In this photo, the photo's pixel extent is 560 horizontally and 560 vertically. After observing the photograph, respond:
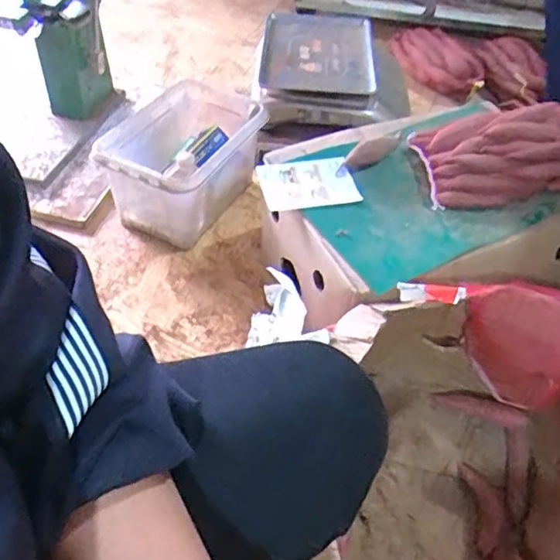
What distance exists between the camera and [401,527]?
745 mm

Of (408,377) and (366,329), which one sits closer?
(366,329)

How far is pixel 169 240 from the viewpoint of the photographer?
39.52 inches

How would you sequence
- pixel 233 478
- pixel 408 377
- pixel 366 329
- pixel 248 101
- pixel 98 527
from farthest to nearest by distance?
pixel 248 101
pixel 408 377
pixel 366 329
pixel 233 478
pixel 98 527

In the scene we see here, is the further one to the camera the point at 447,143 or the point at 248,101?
the point at 248,101

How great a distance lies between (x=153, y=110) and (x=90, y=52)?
0.15 m

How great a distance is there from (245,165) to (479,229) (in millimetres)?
484

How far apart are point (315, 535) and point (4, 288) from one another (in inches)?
10.06

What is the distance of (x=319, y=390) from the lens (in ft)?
1.29

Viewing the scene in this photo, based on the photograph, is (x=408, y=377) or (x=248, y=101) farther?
(x=248, y=101)

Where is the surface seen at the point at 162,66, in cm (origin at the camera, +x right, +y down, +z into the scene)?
(-25.4, -46.1, 124.9)

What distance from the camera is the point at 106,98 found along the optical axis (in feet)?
3.65

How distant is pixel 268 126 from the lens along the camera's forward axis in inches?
40.81

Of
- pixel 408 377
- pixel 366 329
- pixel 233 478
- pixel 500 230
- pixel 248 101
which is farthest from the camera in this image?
pixel 248 101

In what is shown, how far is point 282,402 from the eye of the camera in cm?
38.5

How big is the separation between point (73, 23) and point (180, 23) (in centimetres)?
42.5

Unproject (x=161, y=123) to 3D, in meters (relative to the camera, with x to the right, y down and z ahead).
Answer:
(-0.220, -0.290, 1.072)

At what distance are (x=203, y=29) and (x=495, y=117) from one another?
786 mm

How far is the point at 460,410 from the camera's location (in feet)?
2.67

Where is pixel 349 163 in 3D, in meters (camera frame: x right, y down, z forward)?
(0.099, -0.166, 0.826)

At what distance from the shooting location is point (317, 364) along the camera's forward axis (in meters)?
0.40

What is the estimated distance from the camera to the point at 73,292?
0.32 meters

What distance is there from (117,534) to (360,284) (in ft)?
1.59
